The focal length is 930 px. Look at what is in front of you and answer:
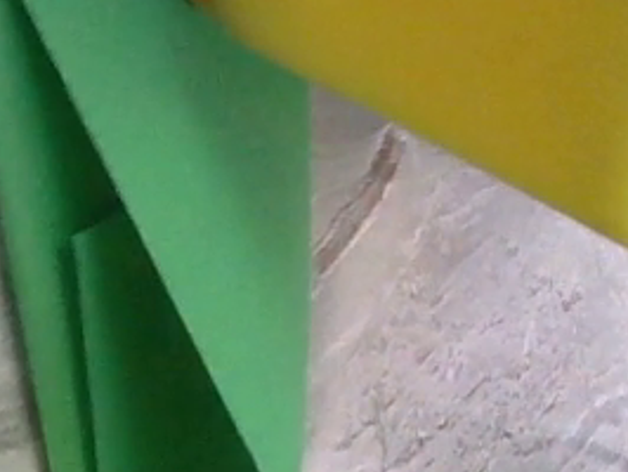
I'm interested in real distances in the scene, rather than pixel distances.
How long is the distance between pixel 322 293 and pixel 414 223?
2.5cm

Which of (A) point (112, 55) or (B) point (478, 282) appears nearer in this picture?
(A) point (112, 55)

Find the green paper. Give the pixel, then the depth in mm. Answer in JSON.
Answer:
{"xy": [166, 218], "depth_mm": 78}

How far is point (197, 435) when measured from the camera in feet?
0.285

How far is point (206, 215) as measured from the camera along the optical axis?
0.274 ft

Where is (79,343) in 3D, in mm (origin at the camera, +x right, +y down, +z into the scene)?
(-19, 9, 75)

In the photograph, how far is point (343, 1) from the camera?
2.63 inches

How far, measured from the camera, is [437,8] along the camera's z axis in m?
0.063

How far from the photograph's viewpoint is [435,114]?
6.5 centimetres

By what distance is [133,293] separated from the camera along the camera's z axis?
0.079 m

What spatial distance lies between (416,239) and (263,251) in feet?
0.143

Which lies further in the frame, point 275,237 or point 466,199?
point 466,199

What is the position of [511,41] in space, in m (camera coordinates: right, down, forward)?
(0.012, -0.012, 0.061)

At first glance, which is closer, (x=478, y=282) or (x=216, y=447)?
(x=216, y=447)

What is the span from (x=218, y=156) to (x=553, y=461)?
0.137 meters

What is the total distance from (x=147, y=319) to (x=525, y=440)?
118 millimetres

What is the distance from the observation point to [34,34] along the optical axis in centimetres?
6.8

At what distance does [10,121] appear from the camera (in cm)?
6.7
